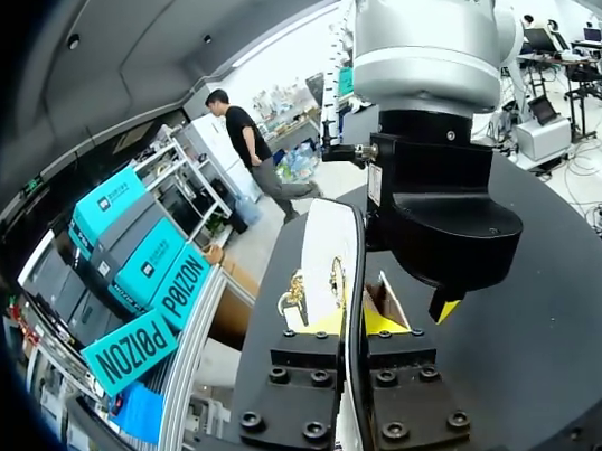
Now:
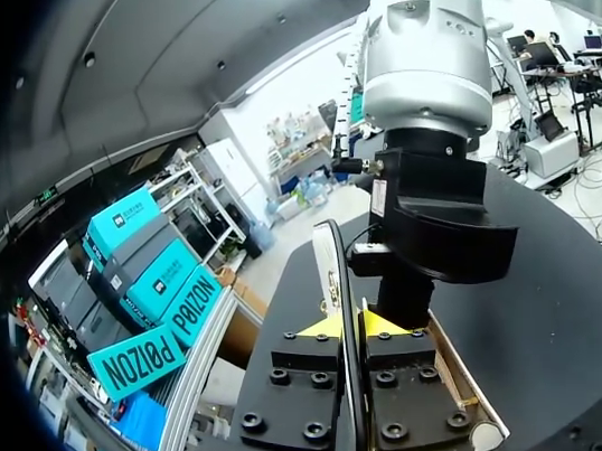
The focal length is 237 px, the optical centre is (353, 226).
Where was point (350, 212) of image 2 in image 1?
[341, 186]
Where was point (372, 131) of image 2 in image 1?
[361, 105]
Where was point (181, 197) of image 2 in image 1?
[166, 174]
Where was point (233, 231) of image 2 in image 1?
[218, 206]
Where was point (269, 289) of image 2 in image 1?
[257, 265]
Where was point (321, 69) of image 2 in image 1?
[309, 41]
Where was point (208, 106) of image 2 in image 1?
[193, 81]
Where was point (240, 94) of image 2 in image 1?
[226, 68]
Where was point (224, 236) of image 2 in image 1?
[210, 212]
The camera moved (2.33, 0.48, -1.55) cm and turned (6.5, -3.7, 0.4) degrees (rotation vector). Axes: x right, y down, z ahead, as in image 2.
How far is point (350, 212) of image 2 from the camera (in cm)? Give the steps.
Match in image 1: (341, 186)
Lens distortion: small
Without the rotation = (341, 186) rotated by (-6.5, 3.7, -0.4) degrees = (356, 213)
Parallax in x = 356 - 350 = 6 px, too small to triangulate
Depth by eye ~ 307.2 cm
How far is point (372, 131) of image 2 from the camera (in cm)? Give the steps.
Match in image 1: (361, 105)
Lens distortion: too large to triangulate
Depth by eye ~ 191.0 cm
